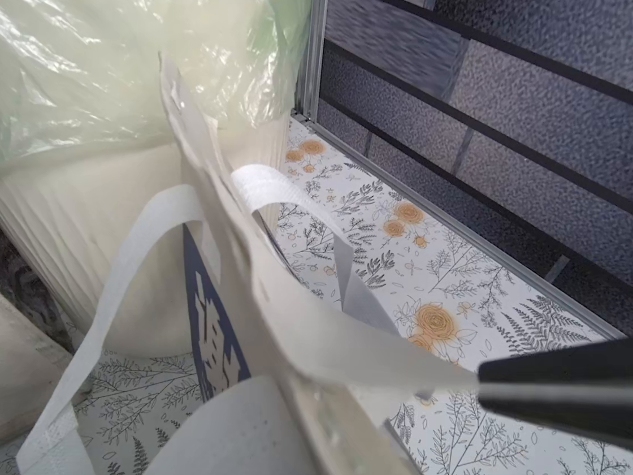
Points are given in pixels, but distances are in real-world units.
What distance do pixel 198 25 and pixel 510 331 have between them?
1.334 ft

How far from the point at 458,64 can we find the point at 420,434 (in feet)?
1.432

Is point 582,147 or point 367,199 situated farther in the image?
point 367,199

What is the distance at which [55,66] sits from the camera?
154 millimetres

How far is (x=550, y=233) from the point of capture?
1.697ft

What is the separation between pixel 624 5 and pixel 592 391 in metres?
0.459

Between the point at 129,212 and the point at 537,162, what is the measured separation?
481 millimetres

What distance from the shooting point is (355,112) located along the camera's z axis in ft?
2.309

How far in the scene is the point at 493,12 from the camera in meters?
0.477

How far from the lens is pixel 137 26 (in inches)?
6.07

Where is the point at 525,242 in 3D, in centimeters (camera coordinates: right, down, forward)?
(29.4, 1.0, 54.8)

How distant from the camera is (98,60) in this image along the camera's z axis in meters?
0.156

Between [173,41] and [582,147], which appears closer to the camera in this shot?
[173,41]

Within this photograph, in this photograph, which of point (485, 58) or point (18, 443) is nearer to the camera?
point (18, 443)

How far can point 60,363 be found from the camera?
29.2cm

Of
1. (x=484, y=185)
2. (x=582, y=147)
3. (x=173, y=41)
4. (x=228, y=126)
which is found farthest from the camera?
(x=484, y=185)

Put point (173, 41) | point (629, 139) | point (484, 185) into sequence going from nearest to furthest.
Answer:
point (173, 41)
point (629, 139)
point (484, 185)

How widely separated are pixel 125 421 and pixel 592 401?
0.334 m

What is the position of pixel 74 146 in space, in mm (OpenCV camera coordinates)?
(-108, -38, 170)

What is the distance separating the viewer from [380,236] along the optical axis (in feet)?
1.649

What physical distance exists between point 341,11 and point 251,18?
1.788 feet

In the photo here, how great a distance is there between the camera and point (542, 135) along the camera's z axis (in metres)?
0.482

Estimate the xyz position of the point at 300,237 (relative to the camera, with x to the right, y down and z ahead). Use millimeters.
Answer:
(-21, 2, 485)
